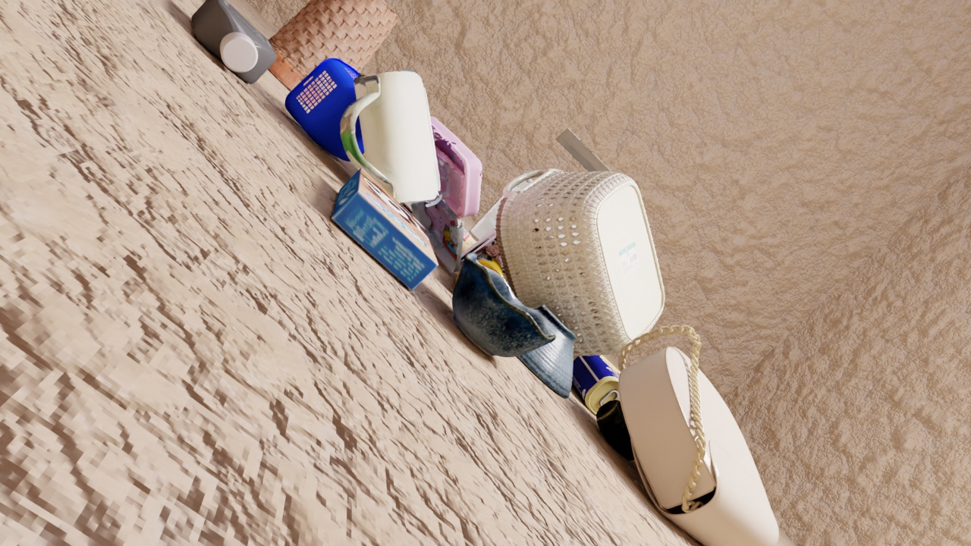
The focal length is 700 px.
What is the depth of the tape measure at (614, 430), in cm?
78.3
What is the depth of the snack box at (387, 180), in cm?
113.2
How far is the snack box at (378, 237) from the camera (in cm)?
61.1
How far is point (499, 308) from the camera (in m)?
0.586
